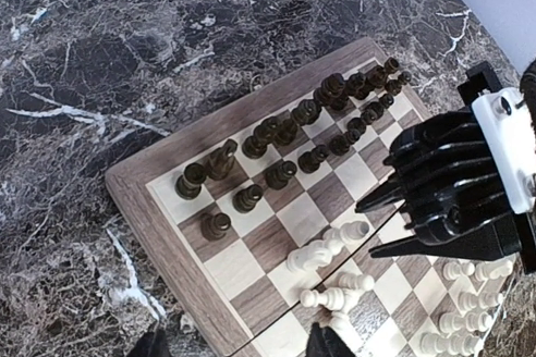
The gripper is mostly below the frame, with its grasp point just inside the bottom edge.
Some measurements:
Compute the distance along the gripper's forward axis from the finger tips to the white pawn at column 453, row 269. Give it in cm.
14.8 centimeters.
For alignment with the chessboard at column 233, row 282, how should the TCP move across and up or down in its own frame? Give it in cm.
Left 0.1 centimeters / down 8.4 centimeters.
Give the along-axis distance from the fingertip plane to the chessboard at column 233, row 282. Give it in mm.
112 millimeters.
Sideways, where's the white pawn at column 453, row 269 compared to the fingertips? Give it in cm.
Right 19.2 centimeters.
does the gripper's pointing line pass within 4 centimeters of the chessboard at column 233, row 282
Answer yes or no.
No.
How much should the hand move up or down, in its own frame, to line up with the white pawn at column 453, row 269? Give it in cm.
Down 12.1 centimeters.
